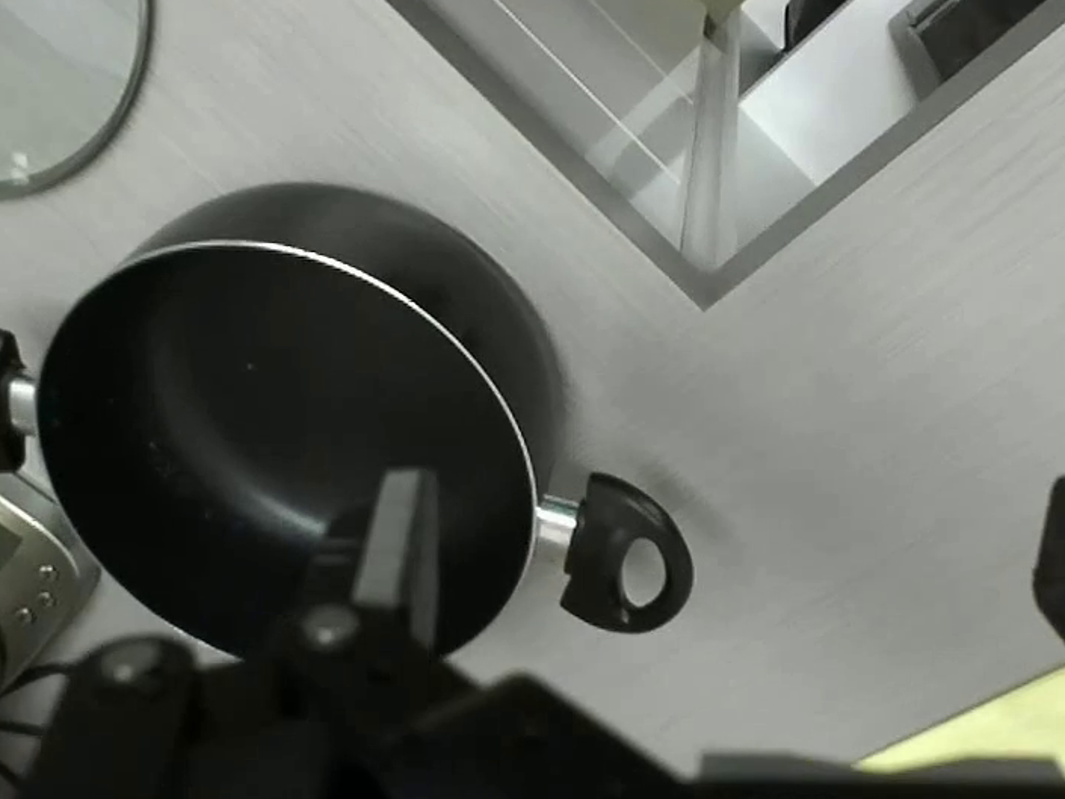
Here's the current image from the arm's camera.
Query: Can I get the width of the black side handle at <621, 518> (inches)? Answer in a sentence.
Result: For the black side handle at <621, 518>, the width is 2.2 inches.
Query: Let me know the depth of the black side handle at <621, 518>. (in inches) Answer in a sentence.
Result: Relative to the camera, the black side handle at <621, 518> sits at a depth of 19.0 inches.
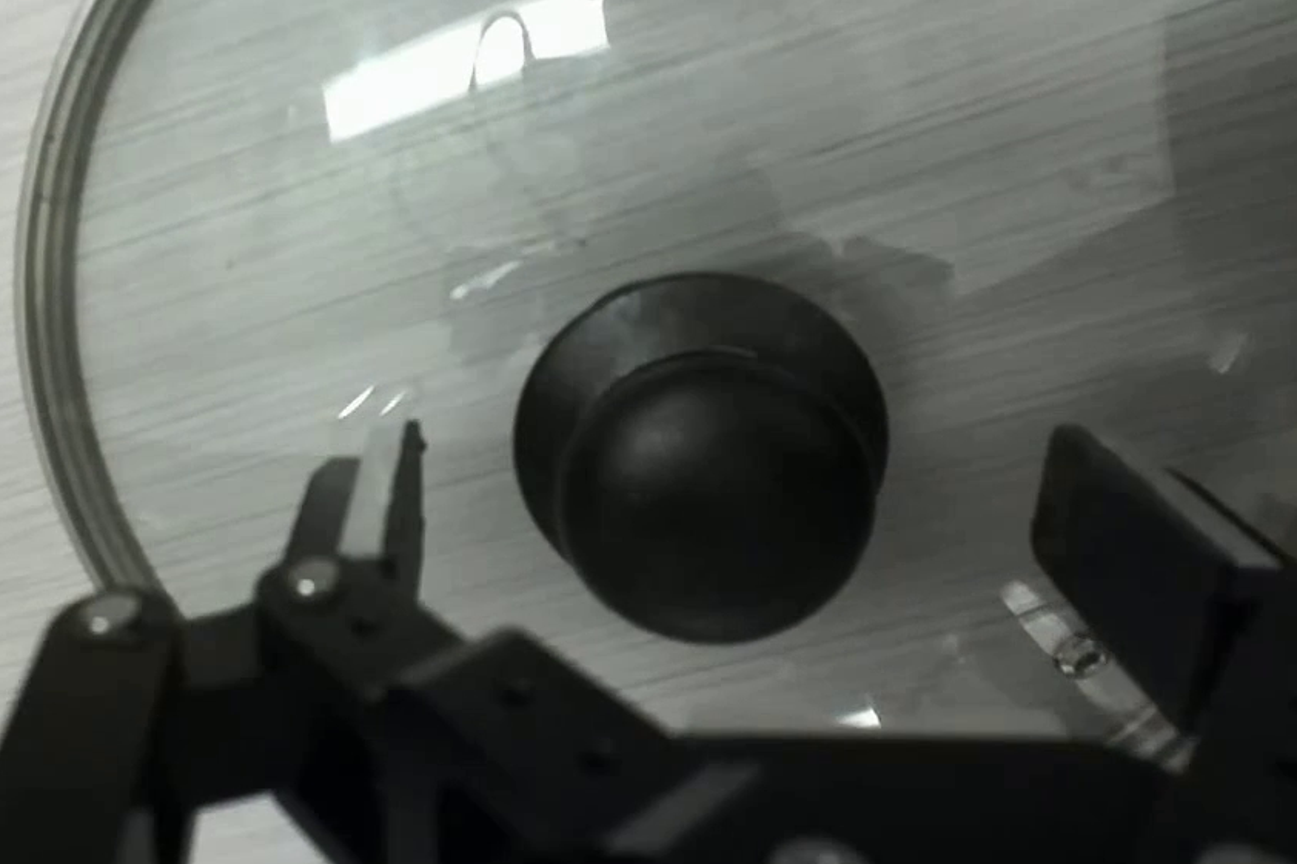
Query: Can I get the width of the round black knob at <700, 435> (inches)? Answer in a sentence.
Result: For the round black knob at <700, 435>, the width is 2.2 inches.
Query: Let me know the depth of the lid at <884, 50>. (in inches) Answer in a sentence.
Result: Relative to the camera, the lid at <884, 50> sits at a depth of 7.5 inches.
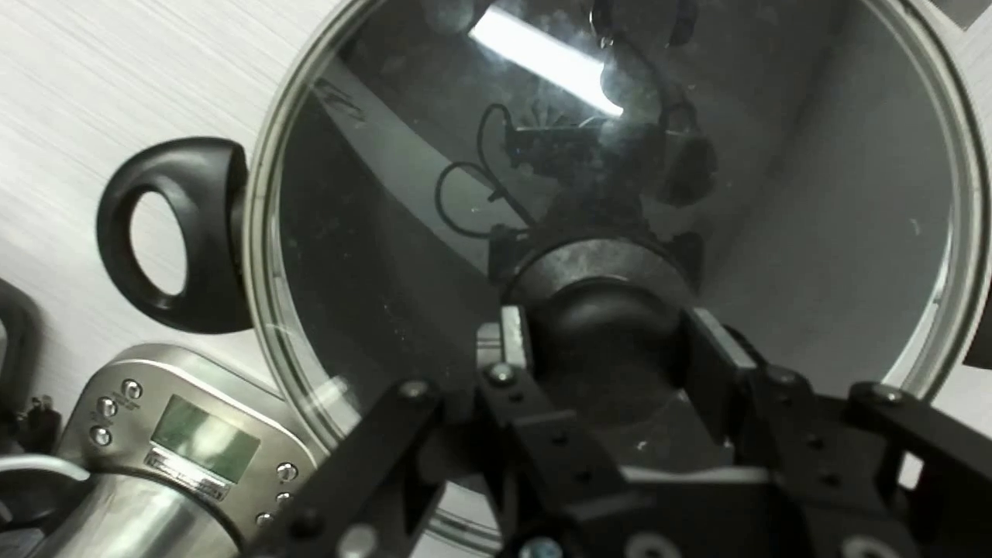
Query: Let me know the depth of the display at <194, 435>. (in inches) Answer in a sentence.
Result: Relative to the camera, the display at <194, 435> sits at a depth of 14.2 inches.
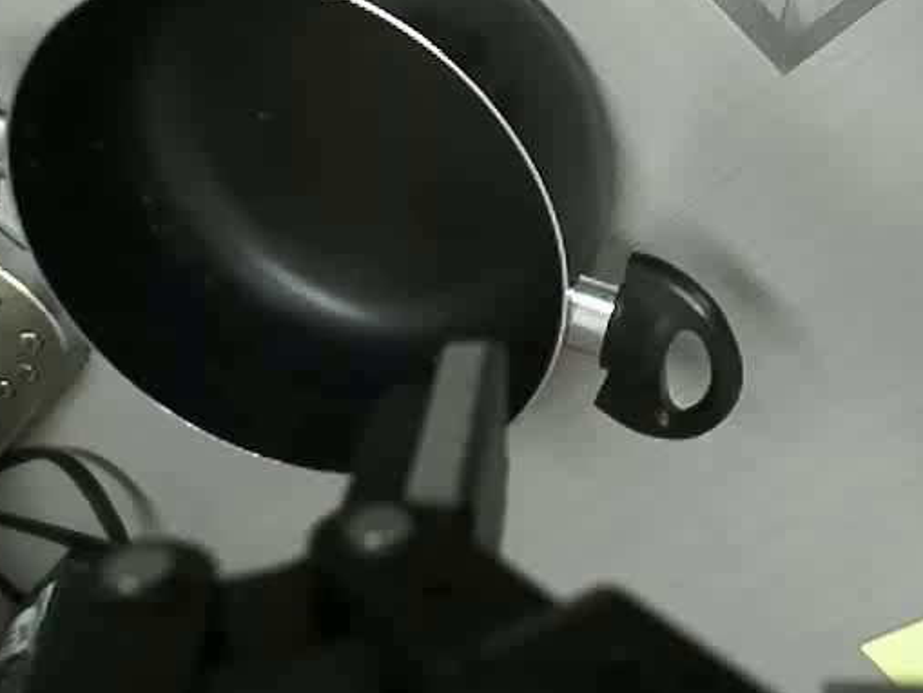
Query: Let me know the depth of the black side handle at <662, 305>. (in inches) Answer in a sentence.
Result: Relative to the camera, the black side handle at <662, 305> sits at a depth of 19.7 inches.
